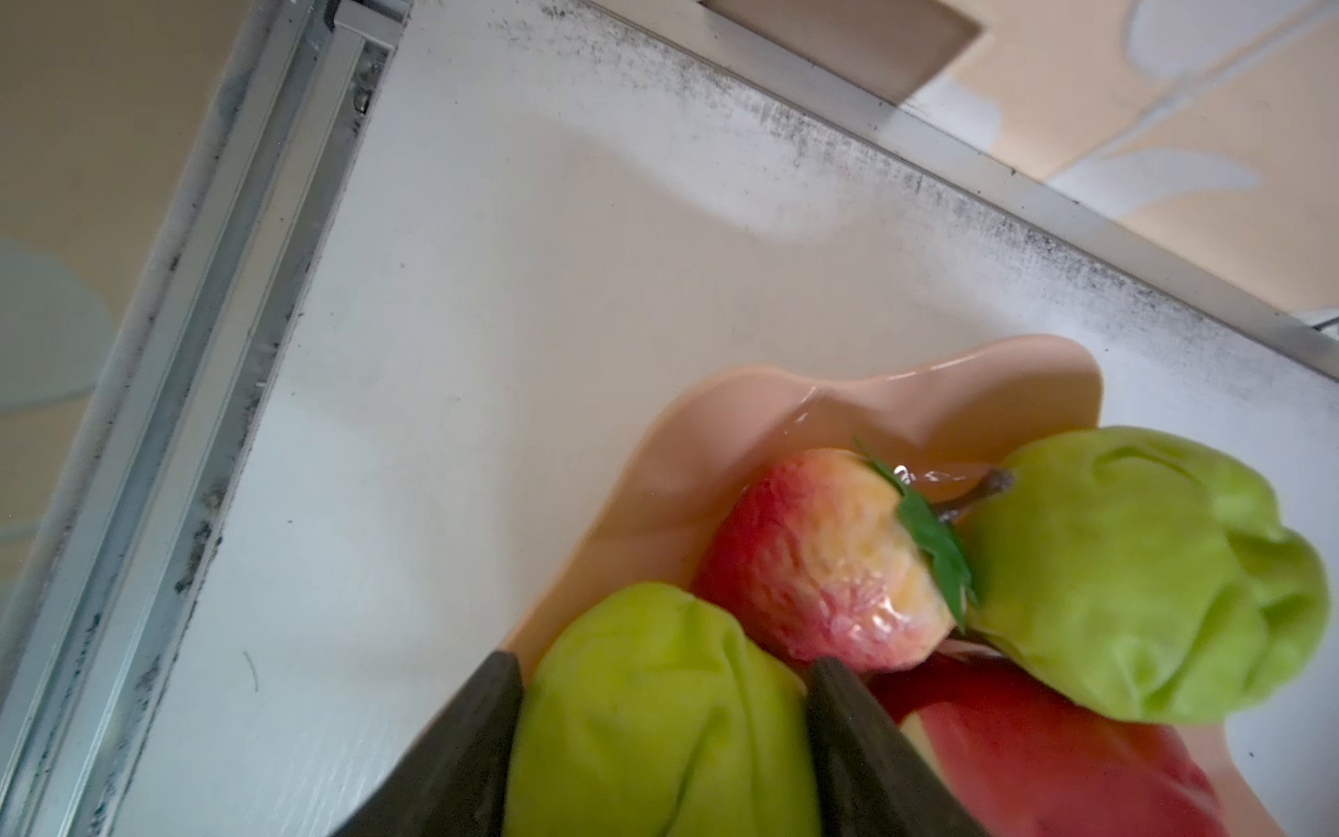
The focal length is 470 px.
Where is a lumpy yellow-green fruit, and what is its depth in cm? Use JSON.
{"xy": [662, 739], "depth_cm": 6.8}
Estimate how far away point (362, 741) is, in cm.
14.3
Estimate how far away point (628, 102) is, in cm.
16.8
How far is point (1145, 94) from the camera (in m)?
0.18
